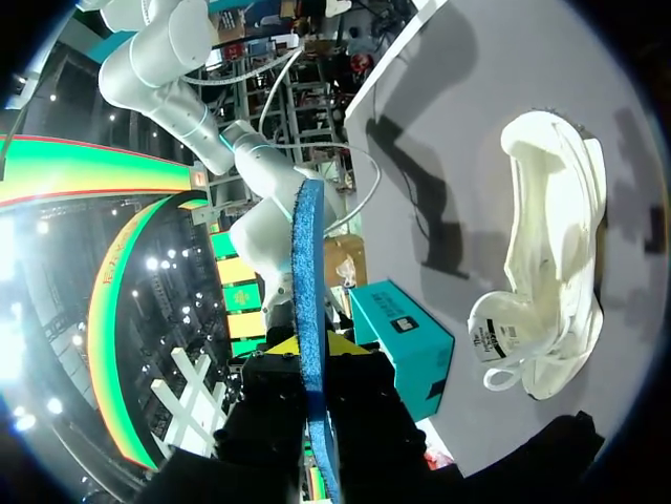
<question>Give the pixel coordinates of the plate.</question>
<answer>I can't spot any plate.</answer>
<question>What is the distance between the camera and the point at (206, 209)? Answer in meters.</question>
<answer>5.88 metres or so.</answer>
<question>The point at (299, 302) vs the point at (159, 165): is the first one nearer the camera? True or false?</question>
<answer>True.</answer>
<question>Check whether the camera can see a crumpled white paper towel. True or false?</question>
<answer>False.</answer>
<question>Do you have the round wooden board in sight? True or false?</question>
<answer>False.</answer>
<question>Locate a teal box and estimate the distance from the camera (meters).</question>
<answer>(404, 336), 0.43 metres</answer>
